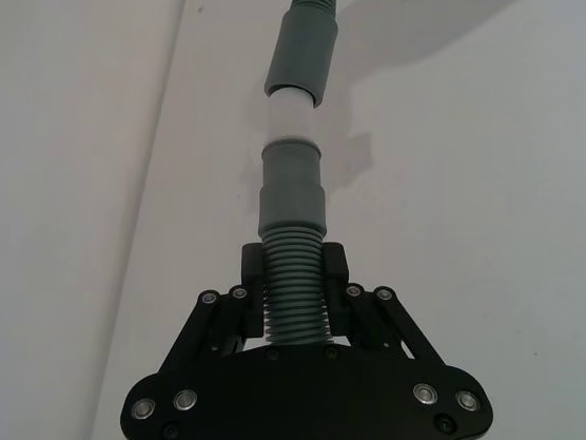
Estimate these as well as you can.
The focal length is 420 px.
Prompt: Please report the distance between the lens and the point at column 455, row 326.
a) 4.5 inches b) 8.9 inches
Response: b)

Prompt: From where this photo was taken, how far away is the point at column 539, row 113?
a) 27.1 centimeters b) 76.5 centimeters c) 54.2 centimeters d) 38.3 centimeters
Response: a)

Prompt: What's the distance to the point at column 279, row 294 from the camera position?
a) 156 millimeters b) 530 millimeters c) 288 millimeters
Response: a)

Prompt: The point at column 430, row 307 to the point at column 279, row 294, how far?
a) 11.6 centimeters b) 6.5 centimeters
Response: a)

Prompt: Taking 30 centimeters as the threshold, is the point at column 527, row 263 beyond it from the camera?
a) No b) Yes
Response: a)

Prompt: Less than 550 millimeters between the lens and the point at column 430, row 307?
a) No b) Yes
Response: b)

